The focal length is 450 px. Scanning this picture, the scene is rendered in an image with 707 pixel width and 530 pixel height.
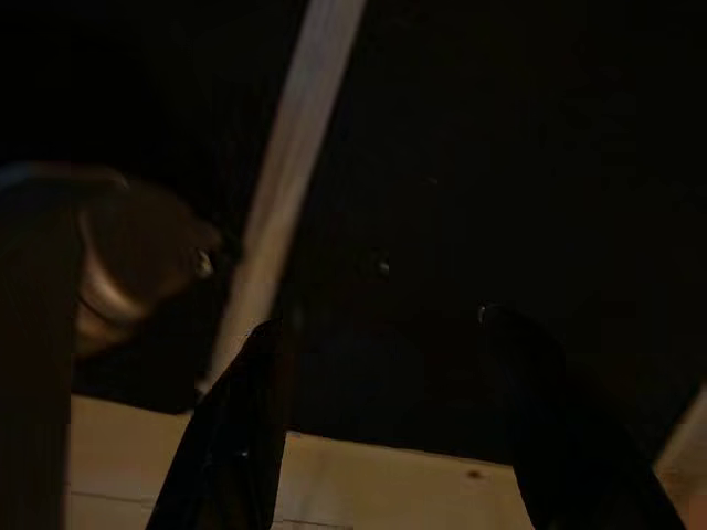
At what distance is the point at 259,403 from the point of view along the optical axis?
0.075m

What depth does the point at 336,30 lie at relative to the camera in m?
0.516

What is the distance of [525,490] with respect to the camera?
0.080 metres
